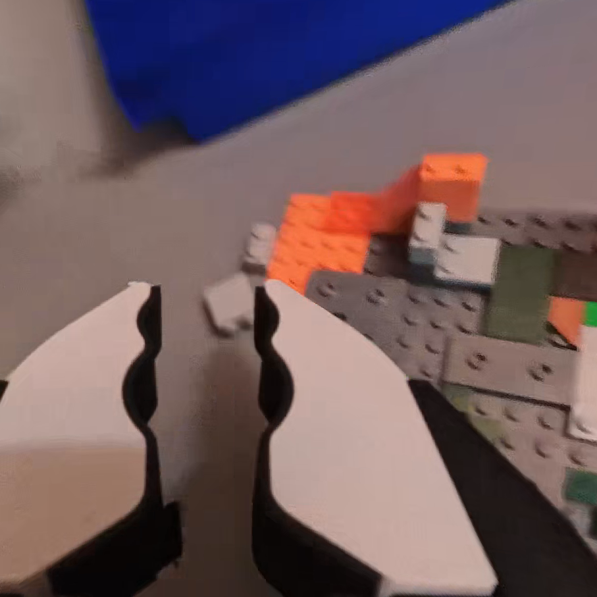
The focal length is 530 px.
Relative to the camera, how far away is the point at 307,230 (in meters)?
0.201

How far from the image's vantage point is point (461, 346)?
16.9 cm

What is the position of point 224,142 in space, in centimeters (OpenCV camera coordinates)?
(-3.4, -6.8, 23.4)

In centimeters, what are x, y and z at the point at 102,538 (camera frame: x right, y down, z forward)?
(-2.5, 3.1, 6.3)

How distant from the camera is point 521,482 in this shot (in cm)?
8.1

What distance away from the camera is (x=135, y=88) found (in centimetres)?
19.2

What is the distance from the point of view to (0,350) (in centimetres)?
20.7

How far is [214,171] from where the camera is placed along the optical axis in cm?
22.7

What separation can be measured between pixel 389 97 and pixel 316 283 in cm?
8.9

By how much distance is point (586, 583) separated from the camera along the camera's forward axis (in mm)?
68

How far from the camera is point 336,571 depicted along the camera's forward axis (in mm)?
66

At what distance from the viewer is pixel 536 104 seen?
0.211m

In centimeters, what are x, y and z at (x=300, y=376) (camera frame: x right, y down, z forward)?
(0.0, 1.4, 9.6)
